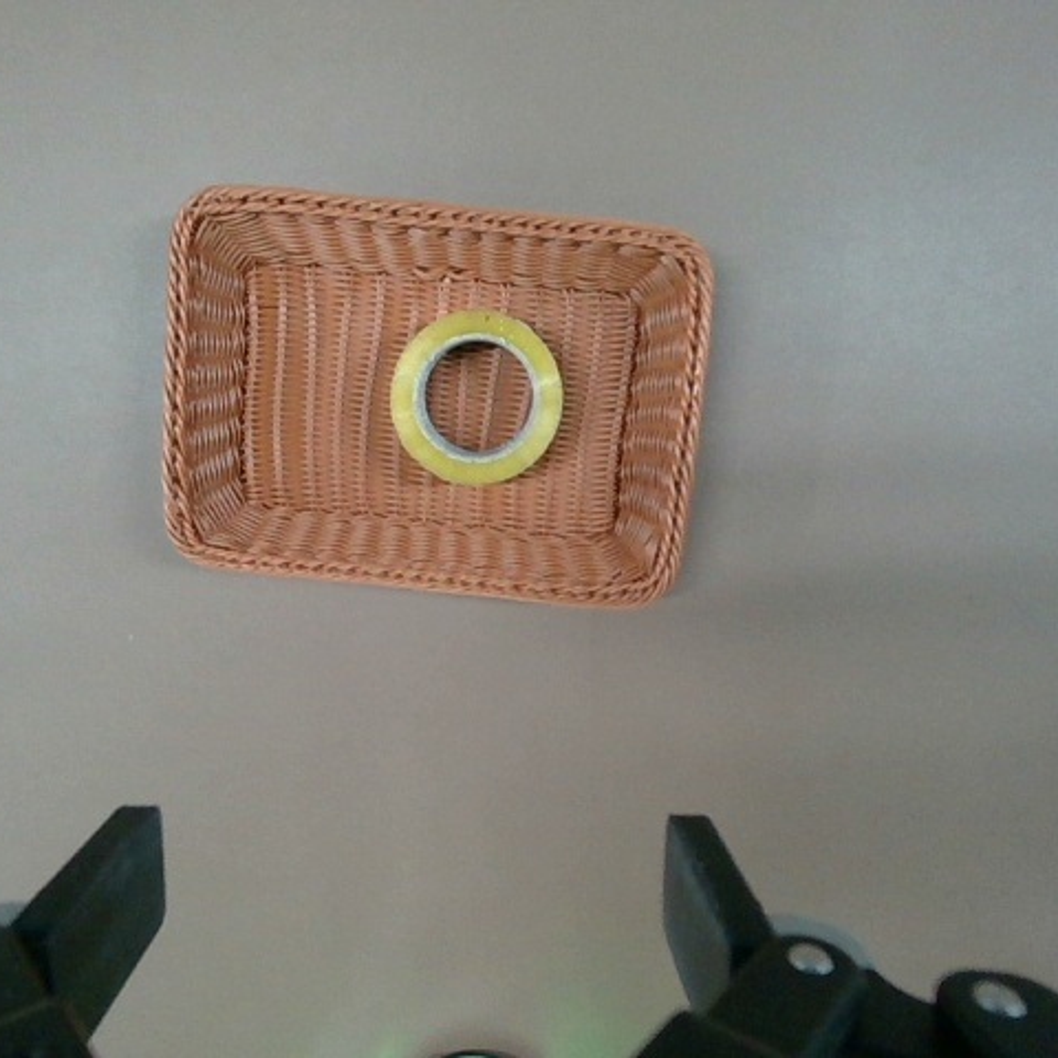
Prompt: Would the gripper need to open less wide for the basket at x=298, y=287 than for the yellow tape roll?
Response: No.

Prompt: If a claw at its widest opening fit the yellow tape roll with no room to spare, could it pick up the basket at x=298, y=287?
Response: No.

